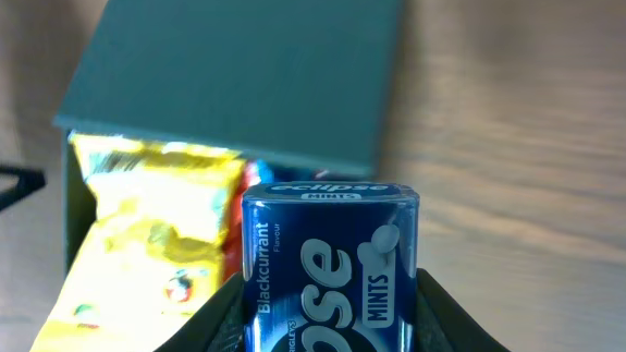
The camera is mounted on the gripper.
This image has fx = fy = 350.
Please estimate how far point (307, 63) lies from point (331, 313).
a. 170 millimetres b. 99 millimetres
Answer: a
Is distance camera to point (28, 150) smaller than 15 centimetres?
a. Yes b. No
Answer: b
